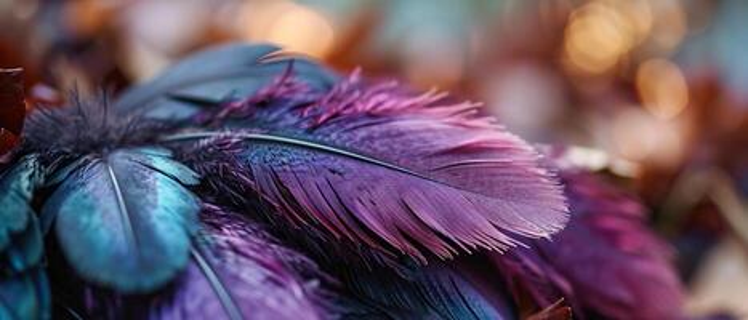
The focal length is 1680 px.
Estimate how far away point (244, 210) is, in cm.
28.9
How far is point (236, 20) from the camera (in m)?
0.484
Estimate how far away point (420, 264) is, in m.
0.285
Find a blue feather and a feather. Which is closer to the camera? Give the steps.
Blue feather: pixel (217, 80), depth ≈ 33.2 cm
Feather: pixel (386, 168), depth ≈ 29.0 cm
Compare the depths: 29.0 < 33.2
Answer: feather
